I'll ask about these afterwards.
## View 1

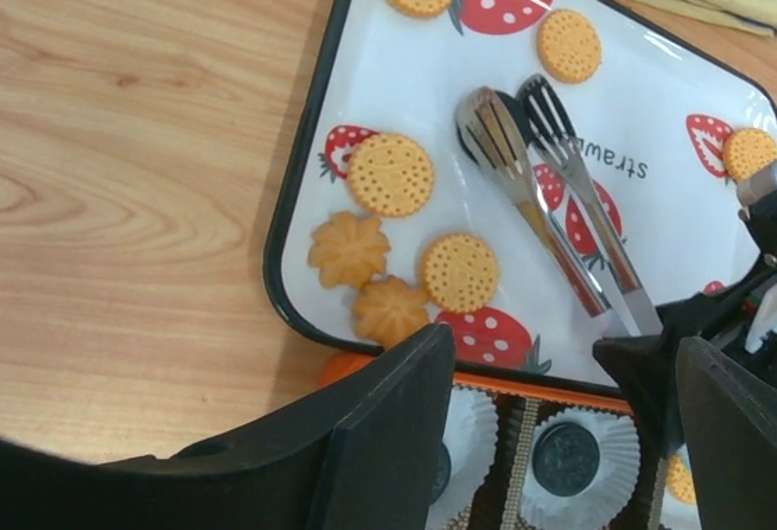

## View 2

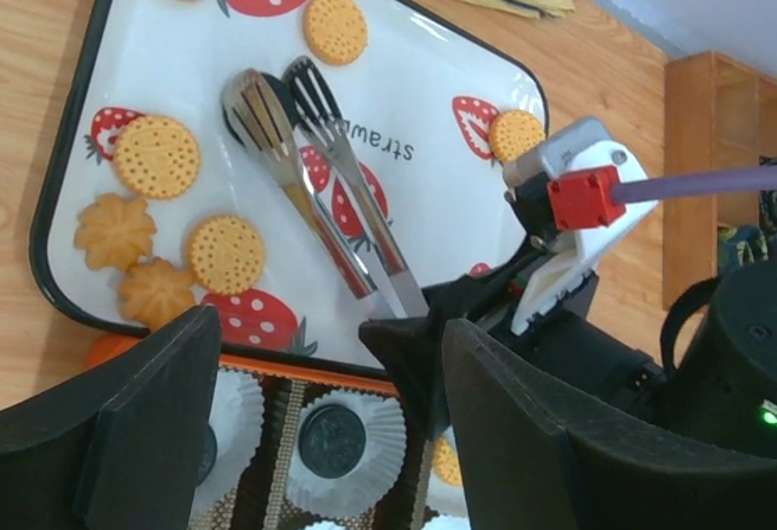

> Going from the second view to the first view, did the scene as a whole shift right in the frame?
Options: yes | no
yes
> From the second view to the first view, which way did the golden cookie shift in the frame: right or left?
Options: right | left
right
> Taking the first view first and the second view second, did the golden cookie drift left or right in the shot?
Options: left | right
left
